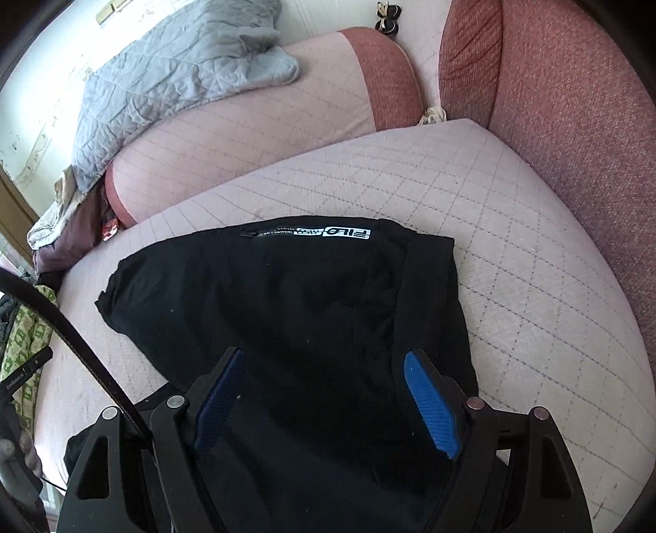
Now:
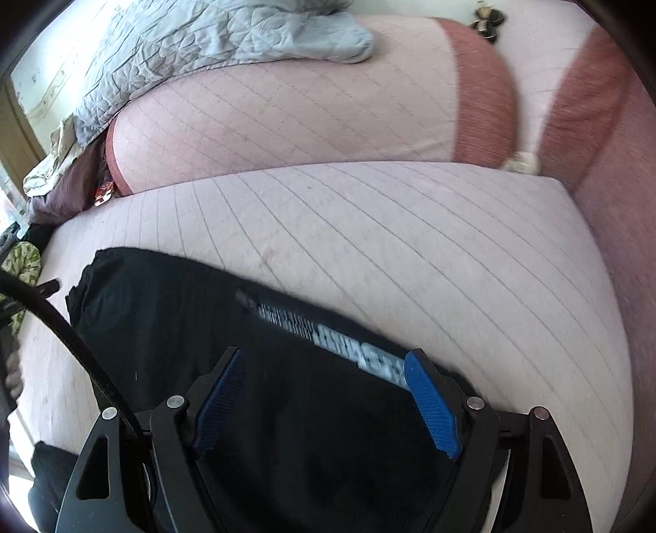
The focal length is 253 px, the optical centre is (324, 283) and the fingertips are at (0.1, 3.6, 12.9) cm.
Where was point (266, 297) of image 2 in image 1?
[261, 228]
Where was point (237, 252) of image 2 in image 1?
[236, 218]
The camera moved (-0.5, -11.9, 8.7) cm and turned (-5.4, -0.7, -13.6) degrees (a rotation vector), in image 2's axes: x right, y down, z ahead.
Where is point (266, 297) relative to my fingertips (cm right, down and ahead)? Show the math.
In image 1: (261, 228)
Lens distortion: small
With the camera's turn undone = (261, 228) rotated by (5.4, 0.7, 13.6) degrees = (280, 189)
Parallax in y = 189 - 297 = -108 px
Pixels from centre = 189 - 283 = -94 px
Depth = (focal length * move down - pixels from centre * move ahead) / parallax = (253 * (-11.9) - (-94) * 8.7) / (-108) = (-3010.7 - (-817.8)) / (-108) = -2192.9 / (-108) = 20.3 cm
Right of the camera = (x - centre x) * depth / focal length = (266 - 324) * 20.3 / 253 = -4.7 cm
Down from the camera = (y - centre y) * depth / focal length = (297 - 283) * 20.3 / 253 = 1.1 cm
From the fingertips = (right, down, depth) - fingertips = (-4.7, 1.1, 20.3) - (0.1, 3.6, 12.9) = (-4.8, -2.5, 7.4) cm
Between the fingers? no
